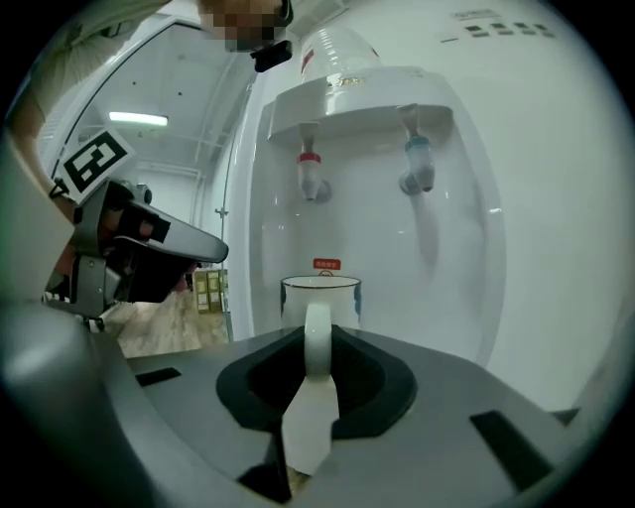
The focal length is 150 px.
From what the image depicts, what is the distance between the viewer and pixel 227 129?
8.062ft

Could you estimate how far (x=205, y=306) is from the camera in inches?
54.45

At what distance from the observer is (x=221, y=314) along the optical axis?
4.527ft

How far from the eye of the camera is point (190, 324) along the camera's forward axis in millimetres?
1095

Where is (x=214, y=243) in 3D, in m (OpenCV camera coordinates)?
(-0.098, -0.010, 0.126)

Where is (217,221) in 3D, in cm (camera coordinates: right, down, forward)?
(-172.2, -55.6, 228.5)

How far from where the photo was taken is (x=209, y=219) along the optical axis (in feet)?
9.63

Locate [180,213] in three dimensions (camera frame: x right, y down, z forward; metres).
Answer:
(-3.445, -1.007, 2.915)

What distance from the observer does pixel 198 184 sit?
10.458 ft

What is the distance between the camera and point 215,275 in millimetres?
1483

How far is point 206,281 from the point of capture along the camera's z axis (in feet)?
4.62

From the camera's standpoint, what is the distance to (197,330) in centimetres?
101.5
